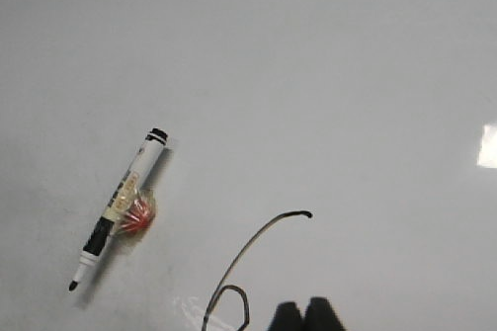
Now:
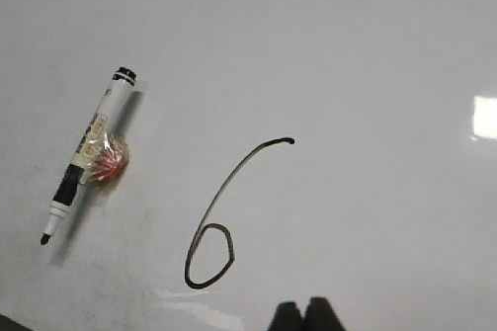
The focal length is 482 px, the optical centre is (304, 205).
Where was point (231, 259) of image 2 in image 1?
[246, 321]
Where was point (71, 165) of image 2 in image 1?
[102, 218]
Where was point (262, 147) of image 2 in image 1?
[281, 217]
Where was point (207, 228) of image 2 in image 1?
[226, 289]
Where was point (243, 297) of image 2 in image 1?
out of view
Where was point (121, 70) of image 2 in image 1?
[154, 131]
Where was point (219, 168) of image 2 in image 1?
[240, 232]
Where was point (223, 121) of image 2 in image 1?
[246, 187]
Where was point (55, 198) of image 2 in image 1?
[86, 248]
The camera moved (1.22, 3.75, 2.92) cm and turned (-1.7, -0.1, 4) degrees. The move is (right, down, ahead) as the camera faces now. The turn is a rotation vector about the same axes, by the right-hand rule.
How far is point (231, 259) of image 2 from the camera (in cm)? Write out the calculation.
Match in image 1: (246, 321)
Lens distortion: small
Corrected for the turn = (246, 321) rotated by (1.7, 0.1, -4) degrees = (255, 310)
Disparity in y = 310 − 259 = 51 px
Pixels from centre = 310 − 205 = 105 px
Depth = (focal length × move down − pixels from centre × move ahead) / disparity = (482 × 3.75 − 105 × 2.92) / 51 = (1807.5 − 306.6) / 51 = 1500.9 / 51 = 29.4 cm
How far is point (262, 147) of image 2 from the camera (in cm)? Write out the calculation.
Match in image 1: (281, 217)
Lens distortion: small
Corrected for the turn = (281, 217) rotated by (1.7, 0.1, -4) degrees = (282, 204)
Disparity in y = 204 − 147 = 57 px
Pixels from centre = 204 − 205 = -1 px
Depth = (focal length × move down − pixels from centre × move ahead) / disparity = (482 × 3.75 − (-1) × 2.92) / 57 = (1807.5 − (-2.92)) / 57 = 1810.42 / 57 = 31.8 cm
